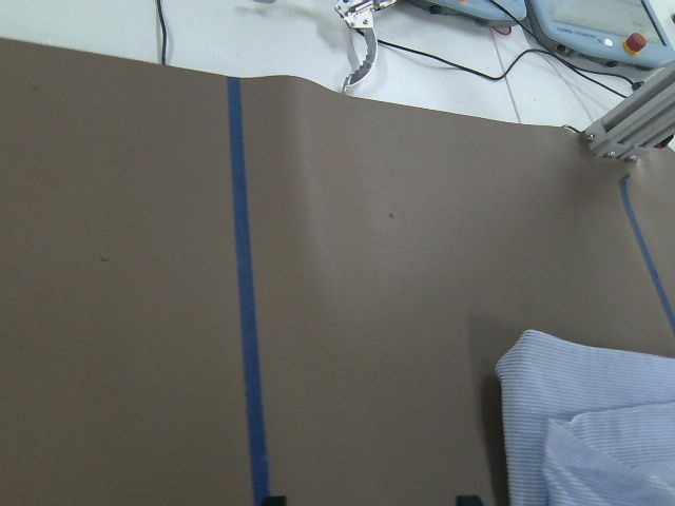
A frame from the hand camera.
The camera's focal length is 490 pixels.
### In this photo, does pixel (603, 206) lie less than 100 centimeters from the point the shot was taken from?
Yes

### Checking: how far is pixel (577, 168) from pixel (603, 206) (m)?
Roughly 0.046 meters in a straight line.

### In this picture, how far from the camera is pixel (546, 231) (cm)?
It's roughly 44.6 centimeters from the lens.

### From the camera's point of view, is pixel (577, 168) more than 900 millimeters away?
No

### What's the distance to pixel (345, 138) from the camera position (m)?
0.405 meters or so.

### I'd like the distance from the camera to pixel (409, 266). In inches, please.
Its depth is about 14.9 inches.

